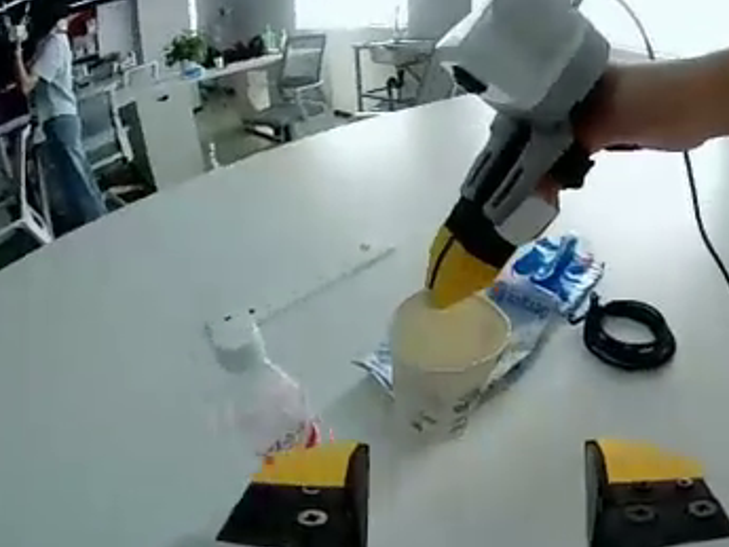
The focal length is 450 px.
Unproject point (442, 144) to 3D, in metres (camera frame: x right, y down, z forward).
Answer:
(0.181, -0.310, 1.028)

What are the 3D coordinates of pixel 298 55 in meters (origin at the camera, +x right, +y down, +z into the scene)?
(-0.577, -1.626, 3.109)

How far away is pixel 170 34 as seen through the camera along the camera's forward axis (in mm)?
4974

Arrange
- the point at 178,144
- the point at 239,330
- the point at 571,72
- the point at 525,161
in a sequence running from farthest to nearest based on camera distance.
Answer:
the point at 178,144
the point at 239,330
the point at 525,161
the point at 571,72

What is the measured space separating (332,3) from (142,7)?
2954mm

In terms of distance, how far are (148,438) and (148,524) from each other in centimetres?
10.3

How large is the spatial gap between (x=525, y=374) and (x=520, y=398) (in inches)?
1.29

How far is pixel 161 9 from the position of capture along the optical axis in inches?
186.50

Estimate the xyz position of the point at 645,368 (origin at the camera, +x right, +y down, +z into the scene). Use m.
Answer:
(0.290, 0.107, 0.394)

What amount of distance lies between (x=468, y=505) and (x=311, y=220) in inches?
21.69

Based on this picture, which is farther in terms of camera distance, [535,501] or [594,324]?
[594,324]

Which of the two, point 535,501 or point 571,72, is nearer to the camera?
point 571,72

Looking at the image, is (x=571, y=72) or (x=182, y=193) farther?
(x=182, y=193)

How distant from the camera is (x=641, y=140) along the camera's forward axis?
20.0 centimetres

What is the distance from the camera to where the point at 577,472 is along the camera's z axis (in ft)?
1.057

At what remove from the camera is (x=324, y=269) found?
0.634 m

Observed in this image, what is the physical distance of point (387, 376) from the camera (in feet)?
1.394

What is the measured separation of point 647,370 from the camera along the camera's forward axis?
15.52 inches

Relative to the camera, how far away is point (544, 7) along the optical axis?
0.170 m

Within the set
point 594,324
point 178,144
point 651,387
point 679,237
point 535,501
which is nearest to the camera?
point 535,501

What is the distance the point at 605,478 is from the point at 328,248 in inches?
24.28

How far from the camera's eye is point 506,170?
0.815 feet

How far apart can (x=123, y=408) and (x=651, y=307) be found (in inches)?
24.98
